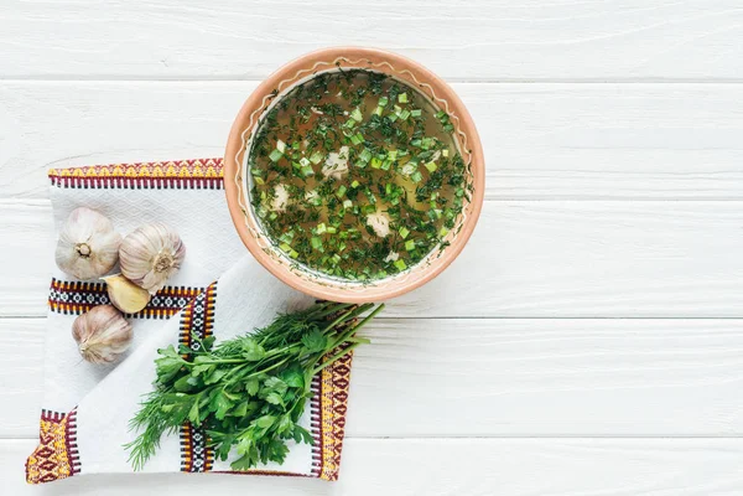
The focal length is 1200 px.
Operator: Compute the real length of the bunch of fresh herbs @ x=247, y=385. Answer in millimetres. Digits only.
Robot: 226
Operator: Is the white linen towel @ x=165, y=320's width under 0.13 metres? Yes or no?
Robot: no
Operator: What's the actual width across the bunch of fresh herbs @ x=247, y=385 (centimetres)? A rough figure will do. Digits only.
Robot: 11
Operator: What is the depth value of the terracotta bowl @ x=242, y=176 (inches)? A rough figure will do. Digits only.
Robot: 35
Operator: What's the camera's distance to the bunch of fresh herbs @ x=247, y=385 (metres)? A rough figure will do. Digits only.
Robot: 0.91
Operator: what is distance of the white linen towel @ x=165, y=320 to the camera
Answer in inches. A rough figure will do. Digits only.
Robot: 38
